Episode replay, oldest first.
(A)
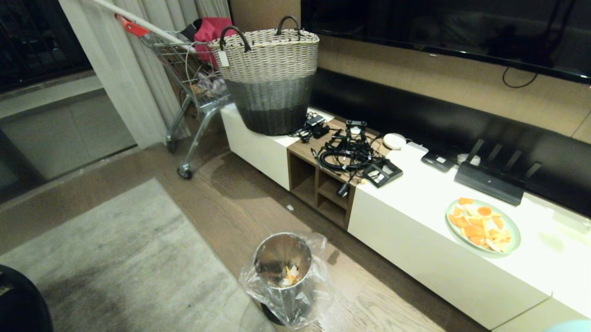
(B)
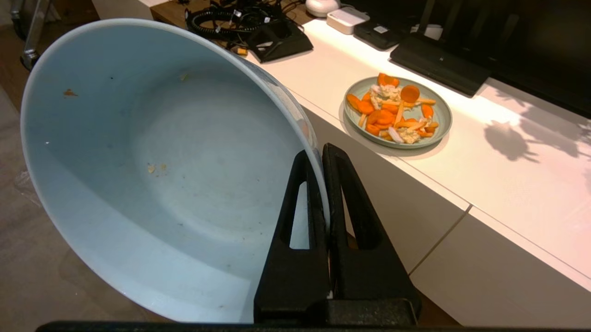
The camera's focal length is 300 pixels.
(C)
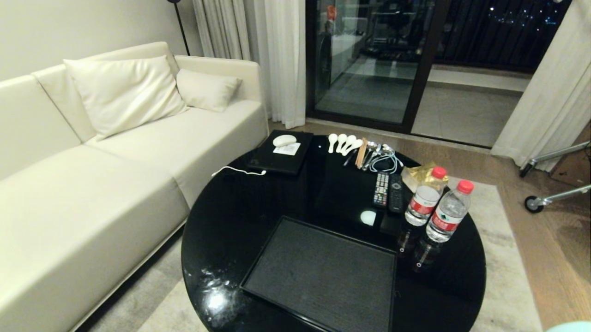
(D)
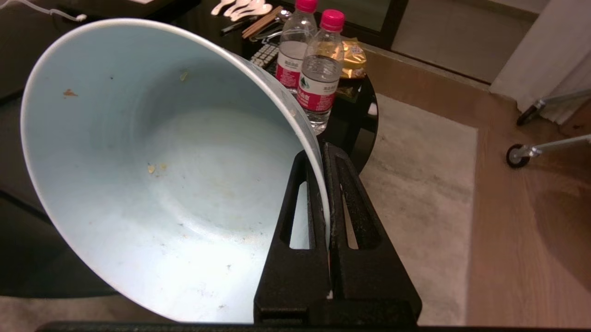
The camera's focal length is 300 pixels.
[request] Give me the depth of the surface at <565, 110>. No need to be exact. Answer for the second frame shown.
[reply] 601 millimeters
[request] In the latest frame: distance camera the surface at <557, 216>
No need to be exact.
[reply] 1092 millimeters
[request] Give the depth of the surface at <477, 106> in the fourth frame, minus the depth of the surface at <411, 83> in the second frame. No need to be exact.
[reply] 920 millimeters
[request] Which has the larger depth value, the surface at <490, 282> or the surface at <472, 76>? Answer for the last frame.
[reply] the surface at <472, 76>
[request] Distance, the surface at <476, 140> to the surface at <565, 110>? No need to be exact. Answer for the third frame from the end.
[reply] 244 millimeters
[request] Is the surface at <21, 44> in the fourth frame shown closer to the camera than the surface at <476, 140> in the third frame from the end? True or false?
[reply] false
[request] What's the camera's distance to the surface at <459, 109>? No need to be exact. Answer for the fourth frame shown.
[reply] 1472 millimeters
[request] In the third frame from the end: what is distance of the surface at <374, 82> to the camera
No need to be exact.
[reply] 601 millimeters
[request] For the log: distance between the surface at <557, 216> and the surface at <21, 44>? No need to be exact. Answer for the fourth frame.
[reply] 1676 millimeters
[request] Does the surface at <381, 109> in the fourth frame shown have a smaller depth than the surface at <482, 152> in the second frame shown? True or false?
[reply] false
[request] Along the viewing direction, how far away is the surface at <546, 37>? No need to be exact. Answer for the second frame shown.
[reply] 585 millimeters
